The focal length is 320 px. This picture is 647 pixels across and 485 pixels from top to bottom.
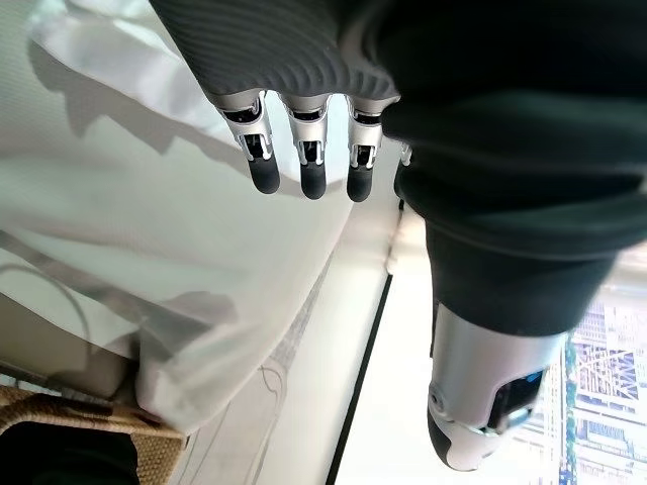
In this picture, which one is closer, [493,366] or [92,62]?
[493,366]

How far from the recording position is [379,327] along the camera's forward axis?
239.7 cm

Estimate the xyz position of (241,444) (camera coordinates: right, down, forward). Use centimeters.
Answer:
(-31.1, 62.3, 106.7)

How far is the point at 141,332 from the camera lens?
1.301 ft

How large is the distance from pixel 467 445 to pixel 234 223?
0.822 ft

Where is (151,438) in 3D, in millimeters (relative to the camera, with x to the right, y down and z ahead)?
(-297, 292, 516)

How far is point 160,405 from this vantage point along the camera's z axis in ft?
1.54

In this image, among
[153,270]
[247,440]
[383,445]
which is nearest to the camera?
[153,270]

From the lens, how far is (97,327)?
0.36m

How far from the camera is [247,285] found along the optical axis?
0.35m

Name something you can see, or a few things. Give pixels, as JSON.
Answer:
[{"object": "basket", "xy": [61, 435]}]

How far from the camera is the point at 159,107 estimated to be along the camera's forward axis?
0.695ft

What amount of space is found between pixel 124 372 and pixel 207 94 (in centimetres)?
46.0

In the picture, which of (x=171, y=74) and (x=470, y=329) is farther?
(x=171, y=74)

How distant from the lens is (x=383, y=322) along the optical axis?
240.9cm

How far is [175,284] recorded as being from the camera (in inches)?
12.30

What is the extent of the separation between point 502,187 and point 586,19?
0.03 metres

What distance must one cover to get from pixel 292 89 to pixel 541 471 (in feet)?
7.03
